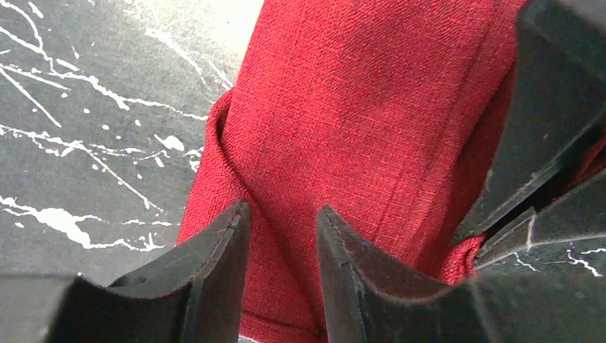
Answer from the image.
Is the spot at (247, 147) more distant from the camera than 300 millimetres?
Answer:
Nope
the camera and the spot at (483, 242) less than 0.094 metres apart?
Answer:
Nope
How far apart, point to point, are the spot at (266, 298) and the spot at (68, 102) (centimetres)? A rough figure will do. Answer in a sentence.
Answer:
The Euclidean distance from the spot at (266, 298) to the spot at (68, 102) measures 12 centimetres.
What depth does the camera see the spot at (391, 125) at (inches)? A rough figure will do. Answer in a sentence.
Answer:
The distance from the camera to the spot at (391, 125) is 6 inches.
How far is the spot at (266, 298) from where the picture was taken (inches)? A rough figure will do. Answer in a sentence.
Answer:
The distance from the camera to the spot at (266, 298) is 6 inches.
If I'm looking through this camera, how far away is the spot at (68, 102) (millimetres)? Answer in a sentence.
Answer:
From where the picture was taken, the spot at (68, 102) is about 160 millimetres away.
